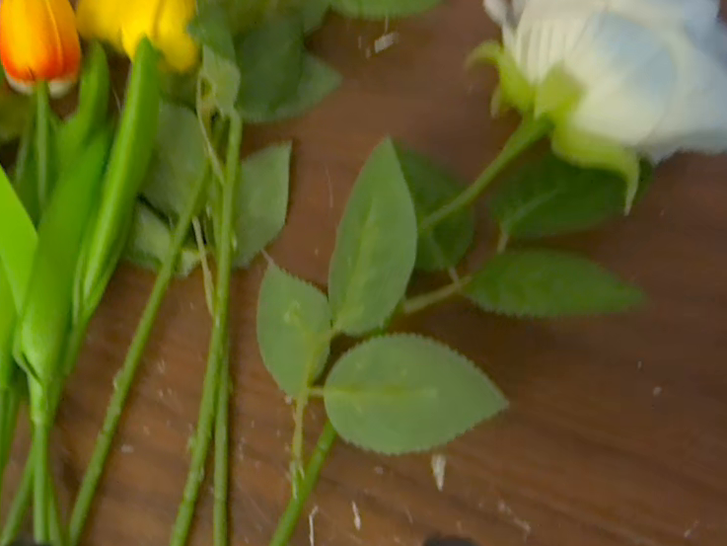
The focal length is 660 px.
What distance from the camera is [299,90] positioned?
291 mm

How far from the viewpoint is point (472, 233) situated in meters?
0.266

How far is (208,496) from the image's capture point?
0.246 meters

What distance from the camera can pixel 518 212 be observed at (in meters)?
0.261

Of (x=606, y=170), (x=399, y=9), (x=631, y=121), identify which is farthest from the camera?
(x=399, y=9)

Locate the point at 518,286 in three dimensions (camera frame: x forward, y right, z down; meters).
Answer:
(0.242, 0.048, 0.003)

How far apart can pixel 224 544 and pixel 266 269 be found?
0.312ft

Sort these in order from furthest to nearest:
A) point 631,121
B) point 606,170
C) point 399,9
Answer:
1. point 399,9
2. point 606,170
3. point 631,121

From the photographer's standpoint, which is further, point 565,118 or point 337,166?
point 337,166

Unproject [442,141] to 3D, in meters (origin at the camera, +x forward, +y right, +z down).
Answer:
(0.283, 0.030, -0.051)

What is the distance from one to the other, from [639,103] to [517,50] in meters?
0.041

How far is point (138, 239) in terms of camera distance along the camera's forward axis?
266 millimetres

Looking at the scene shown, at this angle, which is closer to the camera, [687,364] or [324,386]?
[324,386]

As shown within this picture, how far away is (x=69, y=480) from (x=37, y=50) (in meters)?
0.161

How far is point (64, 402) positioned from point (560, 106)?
0.210 metres

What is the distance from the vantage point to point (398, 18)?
0.300 metres

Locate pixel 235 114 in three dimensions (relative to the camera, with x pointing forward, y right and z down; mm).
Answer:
(258, -51, -59)

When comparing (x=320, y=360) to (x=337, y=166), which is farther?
(x=337, y=166)

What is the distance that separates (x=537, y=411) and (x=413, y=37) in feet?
0.492

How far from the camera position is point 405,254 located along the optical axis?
0.771 ft

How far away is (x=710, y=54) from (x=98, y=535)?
9.99 inches

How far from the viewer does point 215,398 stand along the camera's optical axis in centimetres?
25.2

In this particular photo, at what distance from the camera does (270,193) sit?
273 mm
